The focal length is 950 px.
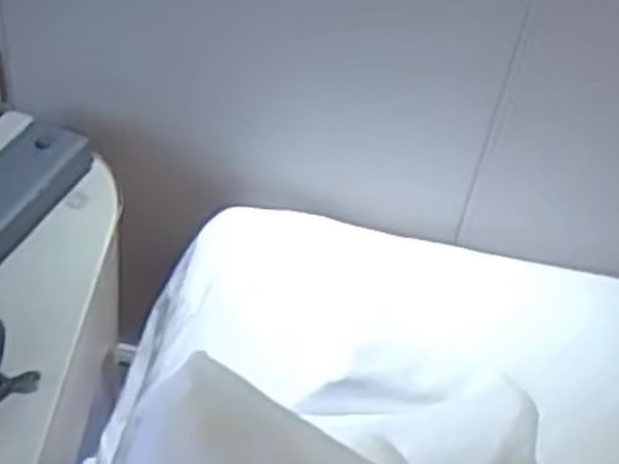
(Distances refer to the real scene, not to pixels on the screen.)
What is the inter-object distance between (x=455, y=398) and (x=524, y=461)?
0.282 ft

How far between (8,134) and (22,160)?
6.0 cm

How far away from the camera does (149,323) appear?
1.20m

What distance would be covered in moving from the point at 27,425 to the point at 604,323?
0.69 meters

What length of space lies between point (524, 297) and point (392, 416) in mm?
284

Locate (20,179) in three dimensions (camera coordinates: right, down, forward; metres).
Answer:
(-0.345, -0.063, 1.113)

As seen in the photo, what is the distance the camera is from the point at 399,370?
97.8 centimetres

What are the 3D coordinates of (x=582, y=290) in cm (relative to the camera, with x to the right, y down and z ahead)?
(33.7, 7.1, 120.3)

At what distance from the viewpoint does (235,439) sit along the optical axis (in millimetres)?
721

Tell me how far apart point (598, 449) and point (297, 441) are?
0.49 m

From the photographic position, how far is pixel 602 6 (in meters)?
1.00

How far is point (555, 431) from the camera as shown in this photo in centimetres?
106.3

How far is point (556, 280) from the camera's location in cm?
120.0

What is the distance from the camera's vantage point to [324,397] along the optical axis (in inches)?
38.44

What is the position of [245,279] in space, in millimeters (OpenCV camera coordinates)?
(-78, 56, 1142)

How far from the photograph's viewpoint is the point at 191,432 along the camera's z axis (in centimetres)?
66.3

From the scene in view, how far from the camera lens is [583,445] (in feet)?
3.52
